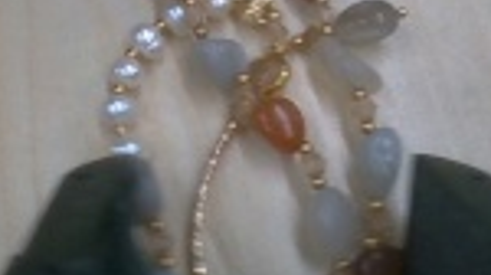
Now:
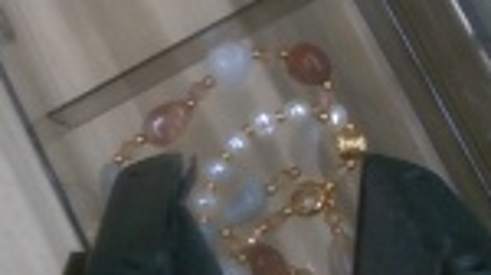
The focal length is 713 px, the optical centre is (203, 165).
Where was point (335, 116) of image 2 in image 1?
moved
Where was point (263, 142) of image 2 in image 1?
moved
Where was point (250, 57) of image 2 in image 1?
moved
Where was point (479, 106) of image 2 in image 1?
out of view
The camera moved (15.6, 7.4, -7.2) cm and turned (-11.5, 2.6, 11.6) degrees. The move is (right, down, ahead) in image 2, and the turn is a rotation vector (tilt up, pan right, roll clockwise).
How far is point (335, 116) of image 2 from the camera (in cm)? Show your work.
In image 1: it moved, so can't triangulate
Depth by eye ≈ 14.0 cm
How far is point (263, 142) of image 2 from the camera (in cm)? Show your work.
In image 1: it moved, so can't triangulate
Depth by eye ≈ 14.1 cm
